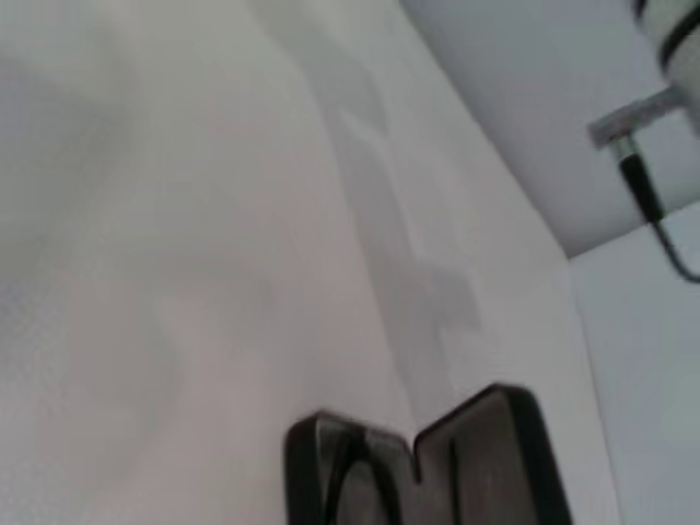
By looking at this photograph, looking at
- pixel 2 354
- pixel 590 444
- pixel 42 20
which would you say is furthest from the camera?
pixel 590 444

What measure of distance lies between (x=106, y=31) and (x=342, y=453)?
173mm

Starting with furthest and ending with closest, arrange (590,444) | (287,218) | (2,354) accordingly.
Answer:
(590,444)
(287,218)
(2,354)

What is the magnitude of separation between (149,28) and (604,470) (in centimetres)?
45.2

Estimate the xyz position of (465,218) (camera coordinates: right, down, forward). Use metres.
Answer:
(0.080, -0.034, 0.492)

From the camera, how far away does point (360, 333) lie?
308 millimetres

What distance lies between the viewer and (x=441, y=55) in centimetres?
60.3

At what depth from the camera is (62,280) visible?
0.186m

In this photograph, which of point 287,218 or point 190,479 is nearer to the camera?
point 190,479

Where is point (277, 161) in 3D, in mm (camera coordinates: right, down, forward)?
(-37, -47, 304)

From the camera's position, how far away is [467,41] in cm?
59.3

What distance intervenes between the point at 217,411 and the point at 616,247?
54.6 cm

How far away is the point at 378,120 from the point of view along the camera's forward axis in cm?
43.0

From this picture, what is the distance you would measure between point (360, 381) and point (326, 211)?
0.281 feet

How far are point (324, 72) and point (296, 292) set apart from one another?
0.165m

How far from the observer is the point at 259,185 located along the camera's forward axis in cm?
28.5

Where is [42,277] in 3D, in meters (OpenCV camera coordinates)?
(-0.085, 0.003, 0.181)

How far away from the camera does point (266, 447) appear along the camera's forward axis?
22.8cm

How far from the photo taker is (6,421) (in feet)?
0.522

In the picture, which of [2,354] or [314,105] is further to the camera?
[314,105]

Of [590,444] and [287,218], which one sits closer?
[287,218]

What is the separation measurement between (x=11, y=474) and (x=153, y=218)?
0.095 metres

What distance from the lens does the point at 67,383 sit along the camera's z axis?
6.93 inches
